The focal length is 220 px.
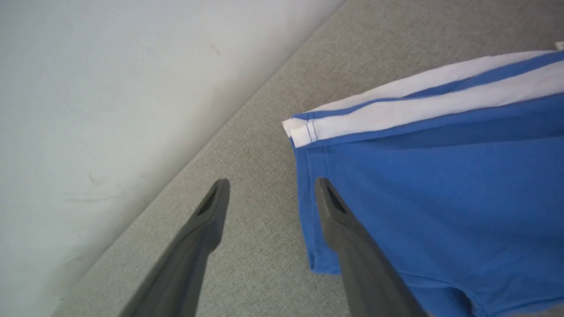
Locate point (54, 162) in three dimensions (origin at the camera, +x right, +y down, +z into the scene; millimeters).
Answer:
(-242, 11, 218)

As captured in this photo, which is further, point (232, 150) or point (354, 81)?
point (232, 150)

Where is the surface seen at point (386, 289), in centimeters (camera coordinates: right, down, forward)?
(2.8, 3.6, 5.6)

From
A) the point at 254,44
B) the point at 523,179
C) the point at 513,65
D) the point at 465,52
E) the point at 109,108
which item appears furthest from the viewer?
the point at 254,44

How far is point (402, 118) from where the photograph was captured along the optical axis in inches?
6.06

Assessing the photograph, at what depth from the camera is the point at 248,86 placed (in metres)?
0.352

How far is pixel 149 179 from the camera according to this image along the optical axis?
13.67 inches

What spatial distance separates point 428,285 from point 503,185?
0.076m

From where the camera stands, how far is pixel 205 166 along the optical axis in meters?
0.234

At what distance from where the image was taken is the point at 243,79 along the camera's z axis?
331 millimetres

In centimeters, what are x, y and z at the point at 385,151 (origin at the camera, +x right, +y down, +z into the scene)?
(7.5, -0.1, 15.6)

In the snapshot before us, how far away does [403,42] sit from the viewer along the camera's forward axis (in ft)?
0.642

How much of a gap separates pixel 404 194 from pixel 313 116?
88 mm

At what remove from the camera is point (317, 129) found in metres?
0.171

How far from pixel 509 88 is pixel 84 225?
0.513 metres

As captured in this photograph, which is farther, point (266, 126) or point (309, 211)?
point (266, 126)

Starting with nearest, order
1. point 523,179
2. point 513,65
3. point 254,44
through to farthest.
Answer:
point 523,179 < point 513,65 < point 254,44

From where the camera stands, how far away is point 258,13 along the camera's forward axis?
0.264 meters

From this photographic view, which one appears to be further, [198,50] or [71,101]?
[198,50]

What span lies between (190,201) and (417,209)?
20.5 centimetres

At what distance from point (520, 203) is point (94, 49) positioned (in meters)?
0.326

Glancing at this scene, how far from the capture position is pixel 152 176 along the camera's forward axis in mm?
349

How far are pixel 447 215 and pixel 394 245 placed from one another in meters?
0.039
